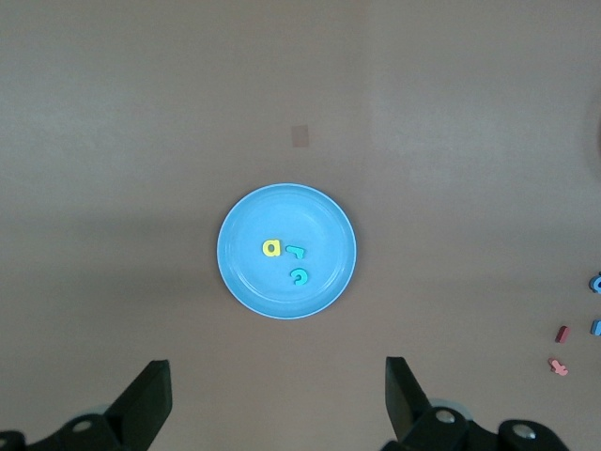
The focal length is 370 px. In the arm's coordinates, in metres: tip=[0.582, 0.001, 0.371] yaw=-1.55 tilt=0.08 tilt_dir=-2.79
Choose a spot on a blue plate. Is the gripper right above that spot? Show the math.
Blue plate: at (286, 244)
Going straight down, the gripper lands at: (290, 231)
Gap right in the image: about -0.005 m
Gap up in the image: about -0.020 m
Image right, in the arm's axes = (cos(yaw), sin(yaw)) = (cos(-1.55), sin(-1.55)) = (0.021, -1.000)
Image up, in the arm's axes = (-sin(yaw), cos(yaw)) = (1.000, 0.021)
Move = gap right * image right + gap up * image up = -0.005 * (0.021, -1.000) + (-0.020) * (1.000, 0.021) = (-0.020, 0.005) m
Target = tip + move = (0.582, 0.001) + (-0.020, 0.005) = (0.562, 0.006) m
Length of the move = sqrt((-0.020)^2 + 0.005^2) = 0.021 m
Lined up (within 0.02 m)? 0.021 >= 0.02, so no
